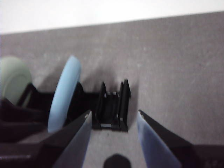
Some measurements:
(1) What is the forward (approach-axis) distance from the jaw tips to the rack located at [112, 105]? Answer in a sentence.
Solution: Along where the gripper points, the separation between its tips and the rack located at [112, 105] is 29.0 centimeters.
